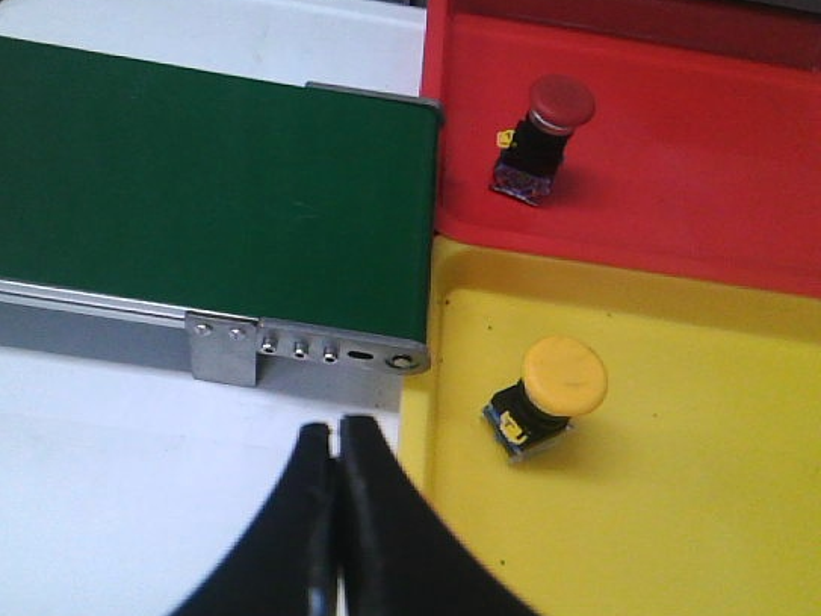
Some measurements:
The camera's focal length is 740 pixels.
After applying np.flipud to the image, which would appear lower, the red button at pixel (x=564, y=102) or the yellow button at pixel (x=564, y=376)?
The red button.

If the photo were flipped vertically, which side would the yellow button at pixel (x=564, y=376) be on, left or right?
Right.

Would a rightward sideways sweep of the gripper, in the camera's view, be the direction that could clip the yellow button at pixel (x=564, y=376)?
Yes.

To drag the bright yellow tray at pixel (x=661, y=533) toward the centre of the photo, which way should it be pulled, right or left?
Left.

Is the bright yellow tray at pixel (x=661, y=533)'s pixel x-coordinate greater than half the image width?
Yes.

